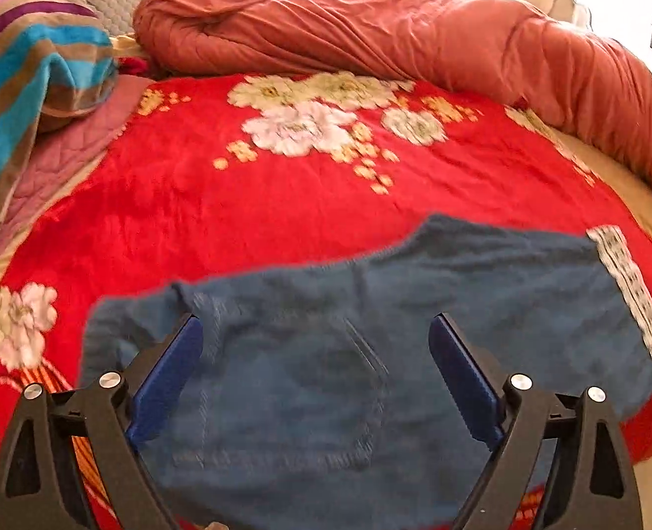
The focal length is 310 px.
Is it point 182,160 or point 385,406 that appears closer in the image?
point 385,406

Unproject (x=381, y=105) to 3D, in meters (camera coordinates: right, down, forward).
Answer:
(0.095, -0.265, 0.458)

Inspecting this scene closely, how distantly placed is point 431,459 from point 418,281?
12.7cm

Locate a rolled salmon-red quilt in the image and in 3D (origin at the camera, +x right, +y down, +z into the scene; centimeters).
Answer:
(414, 31), at (19.4, -48.5, 48.5)

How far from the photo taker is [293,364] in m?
0.174

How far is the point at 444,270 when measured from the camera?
230mm

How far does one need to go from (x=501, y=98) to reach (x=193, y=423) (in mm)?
758

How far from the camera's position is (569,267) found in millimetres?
240

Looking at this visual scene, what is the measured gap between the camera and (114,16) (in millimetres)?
606

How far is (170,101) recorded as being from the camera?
0.456 metres

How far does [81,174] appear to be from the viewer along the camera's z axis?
345mm

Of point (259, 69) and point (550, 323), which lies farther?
point (259, 69)

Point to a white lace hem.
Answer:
(637, 298)

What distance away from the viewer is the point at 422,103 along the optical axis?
0.487 m

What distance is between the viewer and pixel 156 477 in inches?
4.32

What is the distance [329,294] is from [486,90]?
24.39 inches

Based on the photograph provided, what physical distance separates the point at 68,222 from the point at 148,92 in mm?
370

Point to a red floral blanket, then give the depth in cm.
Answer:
[295, 199], 29.3 cm

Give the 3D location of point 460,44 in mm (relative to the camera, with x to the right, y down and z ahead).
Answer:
(297, -459, 480)
